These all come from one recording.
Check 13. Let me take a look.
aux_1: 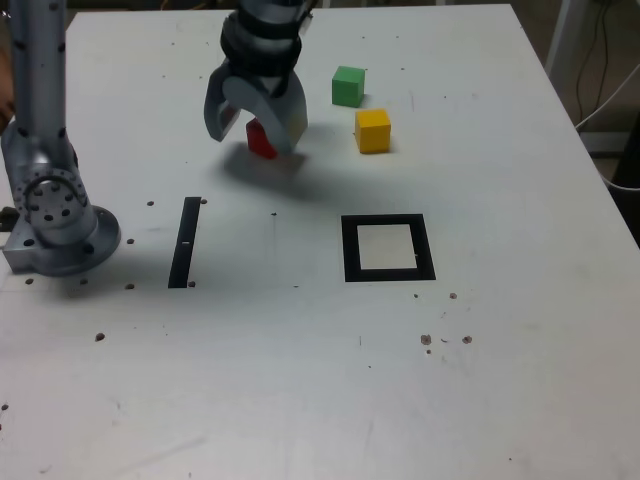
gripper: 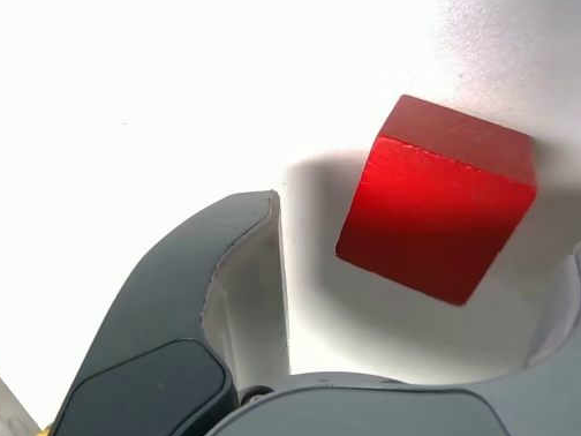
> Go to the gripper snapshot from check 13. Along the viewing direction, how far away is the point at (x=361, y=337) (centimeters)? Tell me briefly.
The camera is 20.0 cm from the point at (x=361, y=337).
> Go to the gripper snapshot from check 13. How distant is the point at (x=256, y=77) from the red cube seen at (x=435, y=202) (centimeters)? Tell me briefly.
Just about 8.0 cm.
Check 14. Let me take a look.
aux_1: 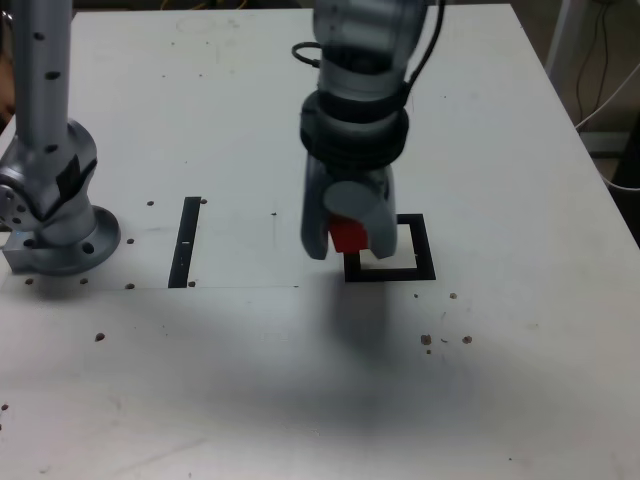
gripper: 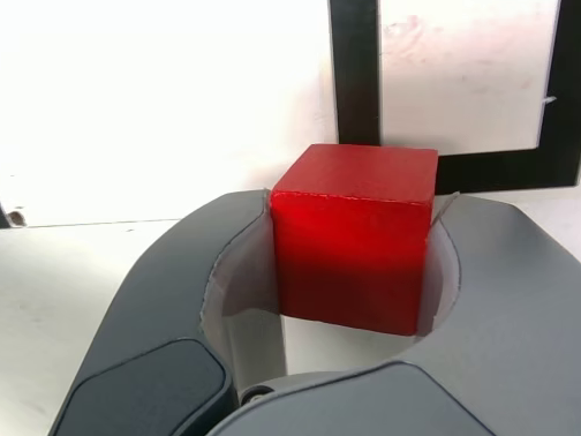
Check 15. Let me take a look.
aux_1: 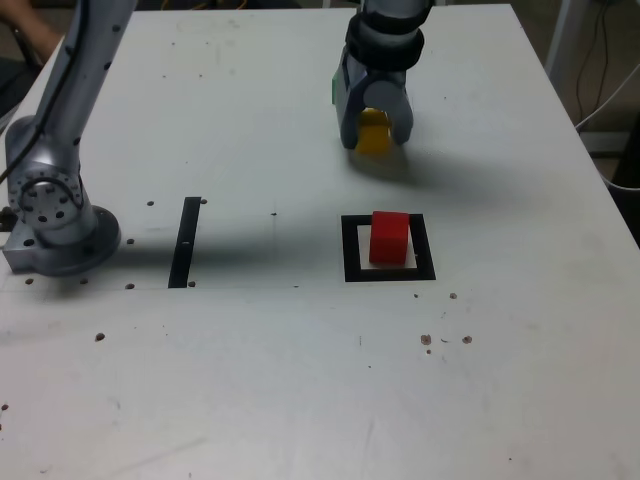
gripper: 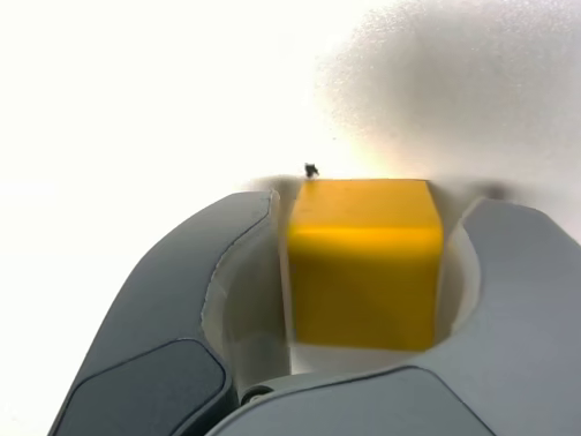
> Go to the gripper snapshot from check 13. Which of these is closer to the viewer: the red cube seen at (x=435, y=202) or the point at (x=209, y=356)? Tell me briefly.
The point at (x=209, y=356), it seems.
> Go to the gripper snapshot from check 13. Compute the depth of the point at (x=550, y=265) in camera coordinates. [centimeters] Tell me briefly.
Its depth is about 15.5 cm.
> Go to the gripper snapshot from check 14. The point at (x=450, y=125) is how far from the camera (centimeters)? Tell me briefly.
I'd say 18.5 cm.
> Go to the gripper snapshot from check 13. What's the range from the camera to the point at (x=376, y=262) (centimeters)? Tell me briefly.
13.0 cm.
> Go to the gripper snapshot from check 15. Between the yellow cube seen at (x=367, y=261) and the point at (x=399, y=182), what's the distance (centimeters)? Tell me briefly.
I get 4.4 cm.
